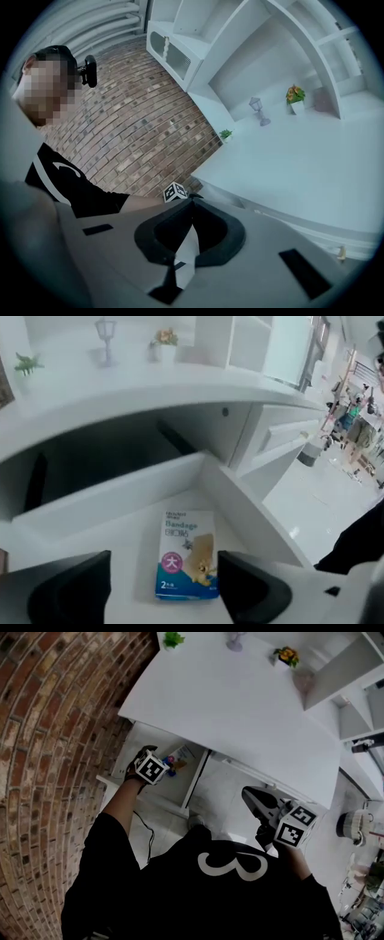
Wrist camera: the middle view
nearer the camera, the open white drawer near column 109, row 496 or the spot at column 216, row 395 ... the spot at column 216, row 395
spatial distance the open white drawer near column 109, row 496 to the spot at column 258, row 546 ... 23.8 cm
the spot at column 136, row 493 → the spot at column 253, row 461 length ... 22.5 cm
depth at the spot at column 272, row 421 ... 21.7 cm
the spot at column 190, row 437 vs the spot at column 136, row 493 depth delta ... 9.2 cm
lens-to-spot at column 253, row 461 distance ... 27.2 cm
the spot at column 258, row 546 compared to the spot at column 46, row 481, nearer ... the spot at column 258, row 546
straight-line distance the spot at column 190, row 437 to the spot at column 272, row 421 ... 15.2 cm
